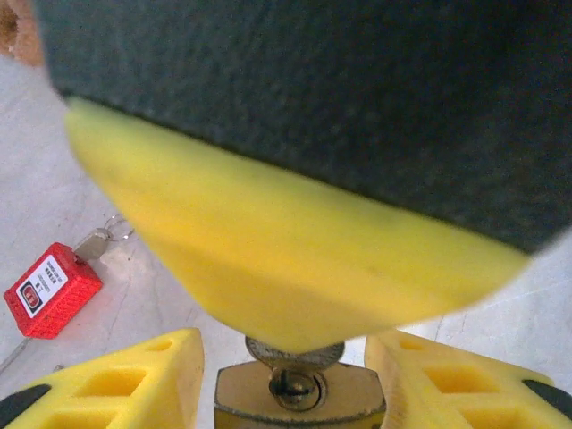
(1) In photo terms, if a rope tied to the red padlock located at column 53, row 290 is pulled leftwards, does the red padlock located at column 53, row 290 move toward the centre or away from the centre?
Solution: away from the centre
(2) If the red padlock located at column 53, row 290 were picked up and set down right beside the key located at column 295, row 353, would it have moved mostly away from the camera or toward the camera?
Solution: toward the camera
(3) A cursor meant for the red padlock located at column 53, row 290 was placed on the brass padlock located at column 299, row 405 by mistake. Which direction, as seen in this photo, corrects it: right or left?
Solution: left
